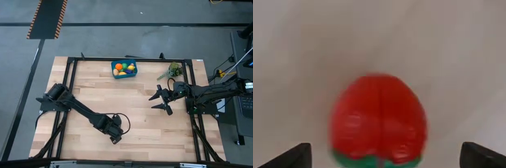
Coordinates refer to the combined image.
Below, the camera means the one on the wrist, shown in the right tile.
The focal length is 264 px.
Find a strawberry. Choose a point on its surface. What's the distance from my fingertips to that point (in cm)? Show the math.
Where the fingertips would meet: at (379, 154), depth ≈ 11.0 cm
Strawberry: at (378, 128), depth ≈ 9.8 cm
Forward = object depth − fingertip depth = 9.8 − 11.0 = -1.2 cm
Right of the fingertips ≈ -0.2 cm
Down from the fingertips ≈ -1.1 cm
Total distance = √(forward² + right² + down²) = √((-1.2)² + (-0.2)² + (-1.1)²) = 1.6 cm
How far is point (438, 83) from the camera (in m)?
0.14
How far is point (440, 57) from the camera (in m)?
0.14
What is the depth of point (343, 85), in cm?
13.1
